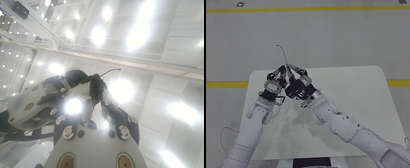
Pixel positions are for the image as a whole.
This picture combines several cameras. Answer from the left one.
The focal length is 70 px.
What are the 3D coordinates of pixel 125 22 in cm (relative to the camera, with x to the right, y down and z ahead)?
(252.2, -563.8, 654.2)

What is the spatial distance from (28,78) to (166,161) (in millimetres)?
16174

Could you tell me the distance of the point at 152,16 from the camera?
616.6 centimetres

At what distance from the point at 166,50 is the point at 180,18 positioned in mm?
2904

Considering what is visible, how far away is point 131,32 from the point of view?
20.759 feet

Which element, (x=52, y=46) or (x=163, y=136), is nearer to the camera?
(x=163, y=136)

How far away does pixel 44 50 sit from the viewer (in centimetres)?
916.3

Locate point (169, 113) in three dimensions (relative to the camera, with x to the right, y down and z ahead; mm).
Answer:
(4927, 2055, 4915)

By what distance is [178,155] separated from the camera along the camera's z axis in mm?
4351

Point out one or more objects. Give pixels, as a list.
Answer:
- tie (113, 69)

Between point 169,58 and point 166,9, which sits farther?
point 166,9

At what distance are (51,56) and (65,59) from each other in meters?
2.474

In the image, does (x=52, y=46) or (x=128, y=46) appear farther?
(x=52, y=46)

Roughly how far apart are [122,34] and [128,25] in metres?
0.953

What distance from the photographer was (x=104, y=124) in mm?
5744

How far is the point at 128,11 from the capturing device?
6.555 metres

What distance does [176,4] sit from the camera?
5.991 meters

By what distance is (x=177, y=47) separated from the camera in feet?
17.270
